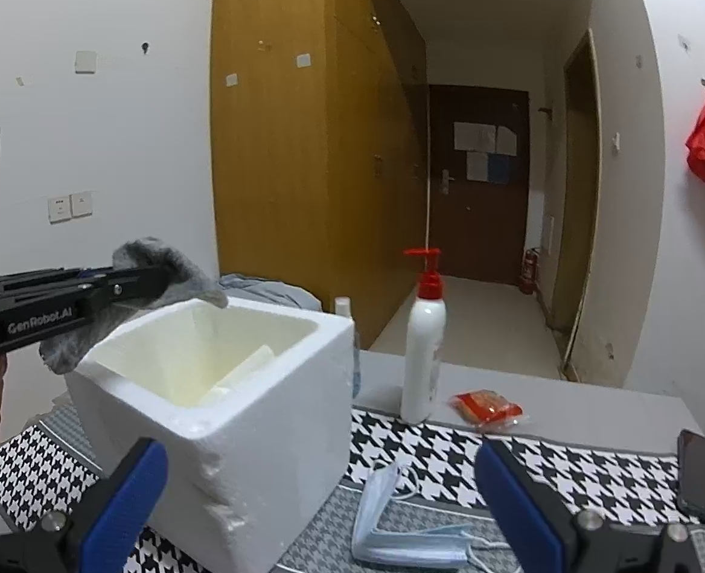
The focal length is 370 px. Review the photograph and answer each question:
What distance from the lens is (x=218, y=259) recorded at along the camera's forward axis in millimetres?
1734

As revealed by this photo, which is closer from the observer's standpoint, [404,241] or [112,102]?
[112,102]

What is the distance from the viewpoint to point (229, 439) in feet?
0.55

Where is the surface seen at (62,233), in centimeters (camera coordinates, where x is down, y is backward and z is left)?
(-21.1, -92.9, 93.4)

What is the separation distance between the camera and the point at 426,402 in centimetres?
40.6

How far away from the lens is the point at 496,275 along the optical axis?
375.6cm

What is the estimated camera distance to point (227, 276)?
1739mm

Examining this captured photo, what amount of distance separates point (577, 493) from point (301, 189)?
1425 millimetres

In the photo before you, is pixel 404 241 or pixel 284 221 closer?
pixel 284 221

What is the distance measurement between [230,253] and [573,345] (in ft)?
6.50

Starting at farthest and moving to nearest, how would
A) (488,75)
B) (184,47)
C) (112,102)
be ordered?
(488,75) → (184,47) → (112,102)

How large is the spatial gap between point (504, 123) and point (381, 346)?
267.3 cm

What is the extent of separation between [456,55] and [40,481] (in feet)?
13.99

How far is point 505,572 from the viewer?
0.695 feet

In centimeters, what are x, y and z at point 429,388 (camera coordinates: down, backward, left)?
(11.4, -40.3, -8.9)

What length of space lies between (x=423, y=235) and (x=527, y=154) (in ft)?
4.65

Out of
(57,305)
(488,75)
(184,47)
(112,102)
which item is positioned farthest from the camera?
(488,75)

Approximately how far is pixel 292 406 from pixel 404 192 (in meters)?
2.71

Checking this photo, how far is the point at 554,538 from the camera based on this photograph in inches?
2.27

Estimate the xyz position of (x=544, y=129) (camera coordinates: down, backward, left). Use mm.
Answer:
(-1640, -3158, -1951)

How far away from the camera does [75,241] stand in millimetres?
980

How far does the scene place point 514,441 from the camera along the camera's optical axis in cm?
37.2

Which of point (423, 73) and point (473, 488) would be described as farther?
point (423, 73)
